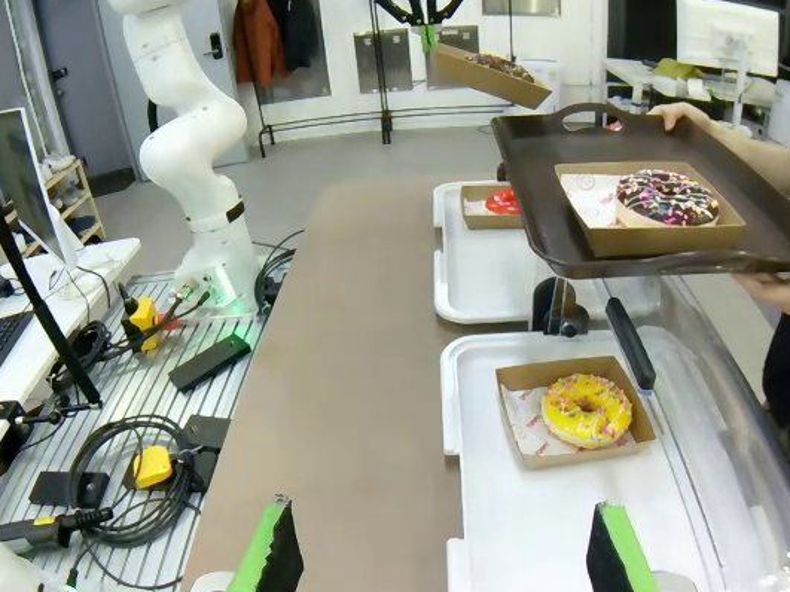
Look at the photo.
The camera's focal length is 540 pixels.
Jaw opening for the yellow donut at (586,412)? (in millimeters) 89 millimeters
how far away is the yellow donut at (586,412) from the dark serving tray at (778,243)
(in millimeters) 266 millimeters
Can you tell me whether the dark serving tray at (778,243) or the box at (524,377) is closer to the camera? The dark serving tray
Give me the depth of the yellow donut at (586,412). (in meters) 0.541 meters
